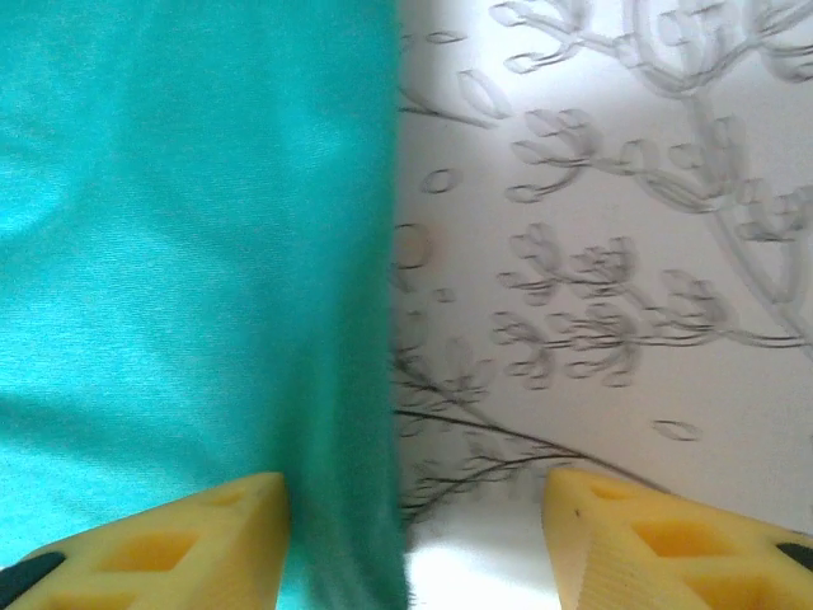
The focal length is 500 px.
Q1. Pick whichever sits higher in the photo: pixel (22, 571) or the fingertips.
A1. The fingertips are higher in the photo.

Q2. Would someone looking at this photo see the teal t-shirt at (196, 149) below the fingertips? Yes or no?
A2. No.

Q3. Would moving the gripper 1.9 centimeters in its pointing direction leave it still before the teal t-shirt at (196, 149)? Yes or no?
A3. yes

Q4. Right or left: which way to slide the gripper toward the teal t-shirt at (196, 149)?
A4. I'd say left.

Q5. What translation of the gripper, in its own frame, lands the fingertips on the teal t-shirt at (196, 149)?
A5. You'd move 4.5 centimeters left, 5.8 centimeters up and 3.6 centimeters forward.

